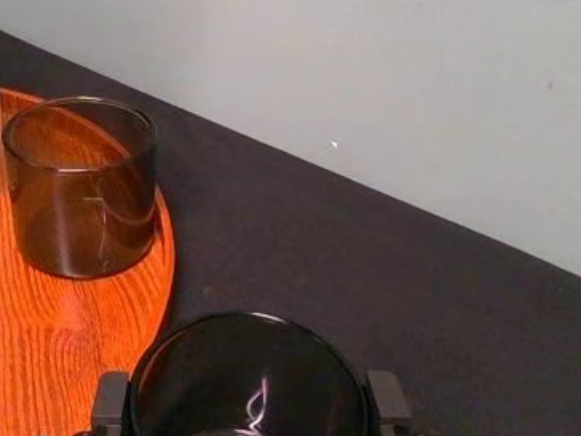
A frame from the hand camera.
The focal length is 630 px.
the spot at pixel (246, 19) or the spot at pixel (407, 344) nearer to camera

I'd say the spot at pixel (407, 344).

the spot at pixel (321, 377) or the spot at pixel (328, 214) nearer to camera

I'd say the spot at pixel (321, 377).

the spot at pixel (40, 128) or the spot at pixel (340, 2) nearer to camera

I'd say the spot at pixel (40, 128).

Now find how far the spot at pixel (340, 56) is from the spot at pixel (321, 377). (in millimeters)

Best guess: 227 mm.

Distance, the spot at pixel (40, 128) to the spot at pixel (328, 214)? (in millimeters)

approx 162 mm

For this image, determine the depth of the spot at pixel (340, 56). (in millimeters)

369 mm or so.

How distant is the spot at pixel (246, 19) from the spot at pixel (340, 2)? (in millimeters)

That's roughly 66 mm.

